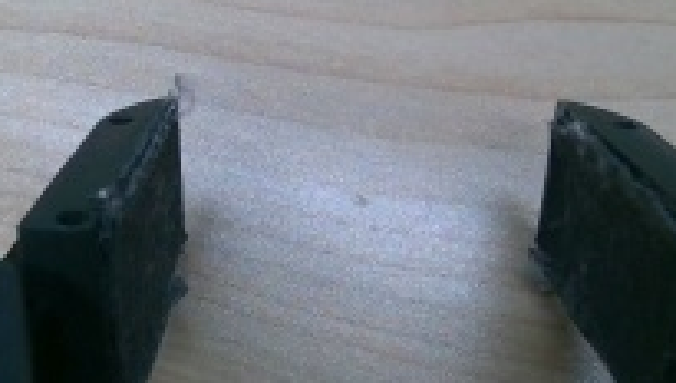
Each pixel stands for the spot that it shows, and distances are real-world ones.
what is distance between the spot at pixel x=265, y=21 and the spot at pixel x=433, y=302 Answer: 2.2 inches
For this image, is the camera closer to the spot at pixel x=288, y=216 or not, when compared with the spot at pixel x=657, y=368? Answer: no
Could you estimate how much farther the spot at pixel x=265, y=21 is from the camera than the spot at pixel x=634, y=361? Answer: 1.9 inches
Is the spot at pixel x=87, y=328 nearer the camera than the spot at pixel x=433, y=302 is? Answer: yes
Report the depth value at the spot at pixel x=314, y=110. Answer: 4.7 inches
How long would a straight line from the spot at pixel x=288, y=216 to the spot at pixel x=657, y=368 be? Answer: 2.2 inches
